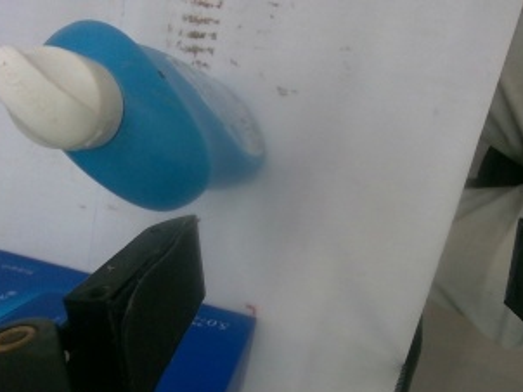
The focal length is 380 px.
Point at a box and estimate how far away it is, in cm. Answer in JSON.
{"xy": [7, 287], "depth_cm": 28.0}
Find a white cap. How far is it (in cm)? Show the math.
Location: (58, 91)
Endpoints: (52, 47), (52, 146)
Size in pixels = 146 - 47 = 99 px
True size ~ 3.1 cm
Depth = focal length * true size / size in pixels = 380 * 3.1 / 99 = 11.9 cm
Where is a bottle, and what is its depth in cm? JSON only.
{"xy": [109, 101], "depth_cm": 12.6}
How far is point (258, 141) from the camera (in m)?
0.304
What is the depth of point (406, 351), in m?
0.335
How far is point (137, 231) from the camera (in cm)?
32.5
